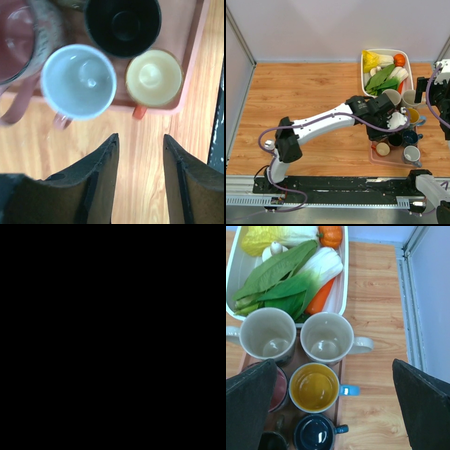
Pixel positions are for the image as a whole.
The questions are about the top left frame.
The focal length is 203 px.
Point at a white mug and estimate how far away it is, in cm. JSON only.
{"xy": [78, 80], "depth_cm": 25.6}
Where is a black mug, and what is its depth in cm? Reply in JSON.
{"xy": [123, 25], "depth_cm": 24.8}
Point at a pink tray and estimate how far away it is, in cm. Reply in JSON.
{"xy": [193, 51], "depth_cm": 24.7}
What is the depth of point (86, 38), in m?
0.257
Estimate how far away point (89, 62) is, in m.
0.256
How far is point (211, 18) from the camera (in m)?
0.272
